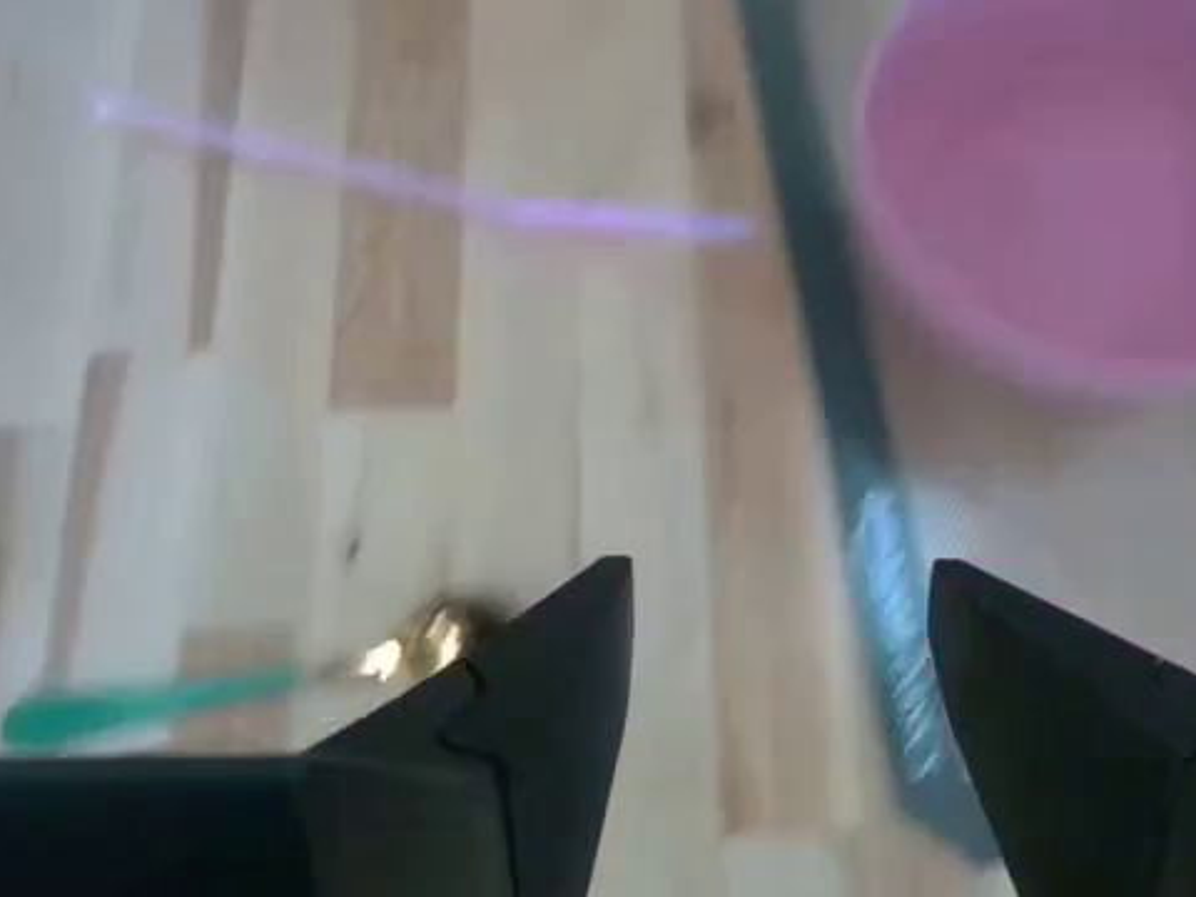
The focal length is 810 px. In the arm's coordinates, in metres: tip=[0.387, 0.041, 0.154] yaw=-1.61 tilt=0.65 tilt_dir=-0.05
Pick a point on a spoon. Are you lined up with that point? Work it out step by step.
Spoon: pixel (66, 713)
Where the gripper would land if it went straight down: (737, 655)
Gap right in the picture ≈ -0.217 m
Gap up in the picture ≈ -0.020 m
Picture right, in the arm's axes = (cos(yaw), sin(yaw)) = (cos(-1.61), sin(-1.61)) = (-0.039, -0.999)
Picture up, in the arm's axes = (-sin(yaw), cos(yaw)) = (0.999, -0.039)
Move = gap right × picture right + gap up × picture up = -0.217 × (-0.039, -0.999) + (-0.020) × (0.999, -0.039) = (-0.012, 0.218) m
Target = tip + move = (0.387, 0.041) + (-0.012, 0.218) = (0.375, 0.259) m
Distance to move = √((-0.012)² + 0.218²) = 0.218 m
Lined up (within 0.02 m)? 0.218 ≥ 0.02, so no
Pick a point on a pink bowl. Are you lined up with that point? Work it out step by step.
Pink bowl: pixel (1107, 160)
Where the gripper would land if it went straight down: (737, 655)
Gap right in the picture ≈ 0.134 m
Gap up in the picture ≈ 0.171 m
Picture right, in the arm's axes = (cos(yaw), sin(yaw)) = (cos(-1.61), sin(-1.61)) = (-0.039, -0.999)
Picture up, in the arm's axes = (-sin(yaw), cos(yaw)) = (0.999, -0.039)
Move = gap right × picture right + gap up × picture up = 0.134 × (-0.039, -0.999) + 0.171 × (0.999, -0.039) = (0.166, -0.141) m
Target = tip + move = (0.387, 0.041) + (0.166, -0.141) = (0.553, -0.100) m
Distance to move = √(0.166² + (-0.141)²) = 0.218 m
Lined up (within 0.02 m)? 0.218 ≥ 0.02, so no
